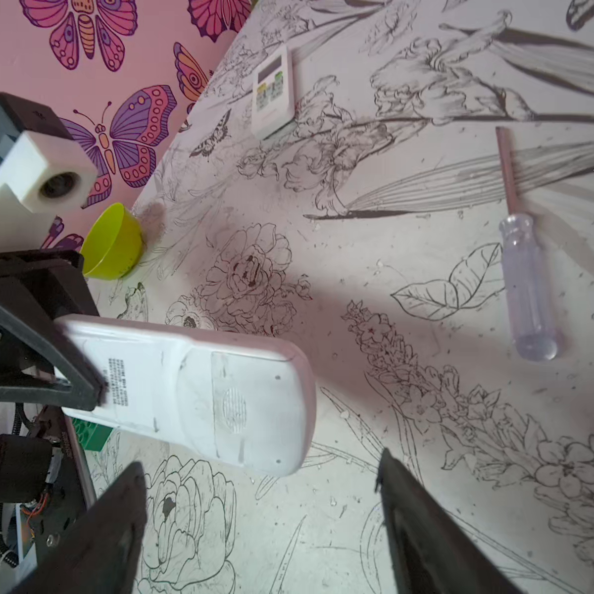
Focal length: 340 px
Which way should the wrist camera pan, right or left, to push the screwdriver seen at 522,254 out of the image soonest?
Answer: left
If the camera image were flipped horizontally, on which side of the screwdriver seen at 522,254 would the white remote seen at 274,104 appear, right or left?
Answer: right
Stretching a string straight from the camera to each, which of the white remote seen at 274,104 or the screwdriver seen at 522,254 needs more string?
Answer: the white remote
